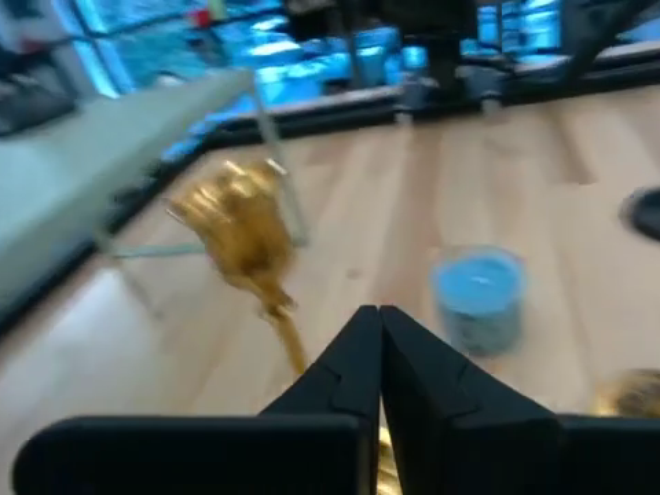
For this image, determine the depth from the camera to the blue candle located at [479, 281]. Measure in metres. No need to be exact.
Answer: 0.25 metres
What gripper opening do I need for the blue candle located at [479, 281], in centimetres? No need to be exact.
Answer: 4 centimetres
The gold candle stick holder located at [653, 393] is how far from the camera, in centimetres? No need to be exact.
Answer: 20 centimetres
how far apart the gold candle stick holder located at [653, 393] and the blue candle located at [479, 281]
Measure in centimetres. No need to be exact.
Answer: 9 centimetres
